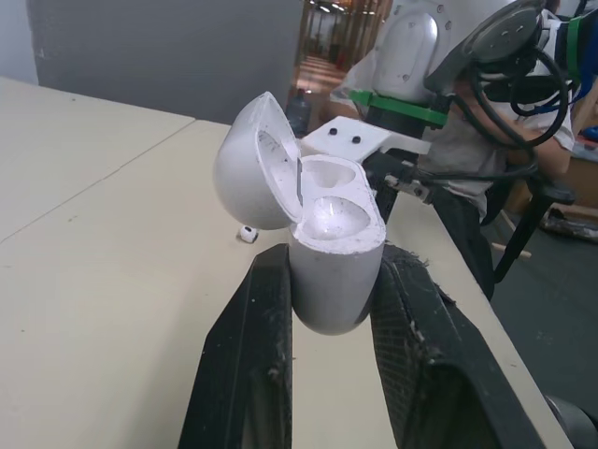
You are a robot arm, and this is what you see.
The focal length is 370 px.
Looking through the camera, pixel x=182, y=318 is about 0.237 m away.
The estimated depth of pixel x=302, y=164 from the camera is 0.102 m.
Pixel x=500, y=339 and pixel x=314, y=320 differ in depth, and the closer of them is pixel x=314, y=320.
Of pixel x=242, y=363 and pixel x=182, y=301, the shallower in depth is pixel x=242, y=363.
The scene depth at pixel x=415, y=83 is 0.260 m.
